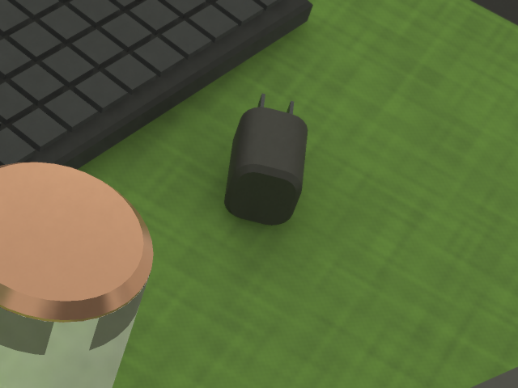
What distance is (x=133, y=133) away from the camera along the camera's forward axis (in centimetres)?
81.0

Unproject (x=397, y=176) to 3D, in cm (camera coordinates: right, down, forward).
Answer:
(6.1, -0.8, 83.5)

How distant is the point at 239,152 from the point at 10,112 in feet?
0.31

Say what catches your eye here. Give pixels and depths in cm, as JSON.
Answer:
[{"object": "plug", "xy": [266, 165], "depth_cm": 77.0}]

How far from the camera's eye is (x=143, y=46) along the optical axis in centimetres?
82.4

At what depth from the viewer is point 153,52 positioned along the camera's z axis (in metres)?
0.82

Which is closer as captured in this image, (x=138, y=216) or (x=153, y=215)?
(x=138, y=216)

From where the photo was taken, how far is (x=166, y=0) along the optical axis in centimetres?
85.0

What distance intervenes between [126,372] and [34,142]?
0.11 metres

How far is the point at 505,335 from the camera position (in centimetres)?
78.3

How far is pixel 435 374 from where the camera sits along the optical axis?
29.84 inches

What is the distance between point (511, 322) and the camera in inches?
31.10

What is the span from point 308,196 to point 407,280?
57 millimetres

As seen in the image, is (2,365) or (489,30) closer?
(2,365)

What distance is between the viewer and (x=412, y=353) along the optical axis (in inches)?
30.02

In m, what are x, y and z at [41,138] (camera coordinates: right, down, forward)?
(-0.087, -0.022, 0.768)

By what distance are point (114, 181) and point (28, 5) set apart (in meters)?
0.09

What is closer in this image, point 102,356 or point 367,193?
point 102,356
